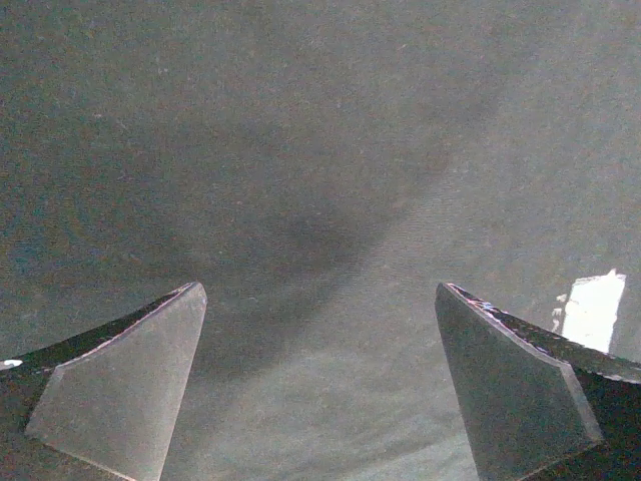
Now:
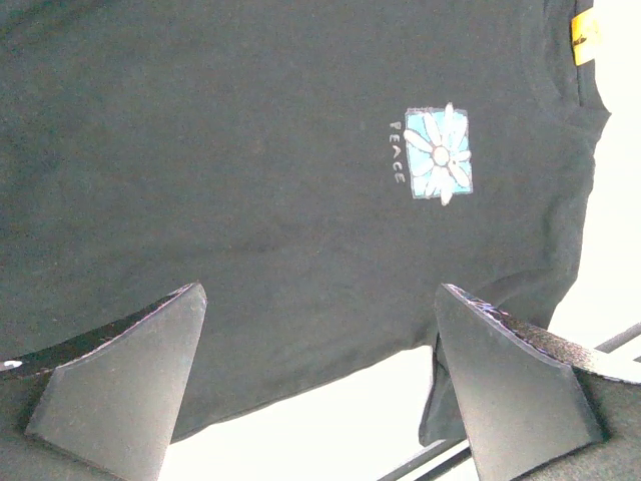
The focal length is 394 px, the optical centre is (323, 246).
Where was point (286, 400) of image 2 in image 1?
out of view
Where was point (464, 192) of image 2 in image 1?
hidden
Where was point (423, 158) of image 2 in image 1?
hidden
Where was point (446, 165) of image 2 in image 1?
hidden
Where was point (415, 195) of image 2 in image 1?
hidden
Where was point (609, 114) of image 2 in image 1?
out of view
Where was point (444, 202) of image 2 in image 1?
hidden
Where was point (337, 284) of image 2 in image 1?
out of view
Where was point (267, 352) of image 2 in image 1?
out of view
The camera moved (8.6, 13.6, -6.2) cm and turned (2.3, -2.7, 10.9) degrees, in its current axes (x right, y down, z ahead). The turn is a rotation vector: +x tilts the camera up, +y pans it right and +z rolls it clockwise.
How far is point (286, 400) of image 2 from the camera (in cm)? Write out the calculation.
In image 1: out of view, so can't triangulate
Depth by eye ≈ 30.2 cm
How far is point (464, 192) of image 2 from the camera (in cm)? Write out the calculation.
In image 1: hidden, so can't triangulate
Depth by eye ≈ 35.6 cm
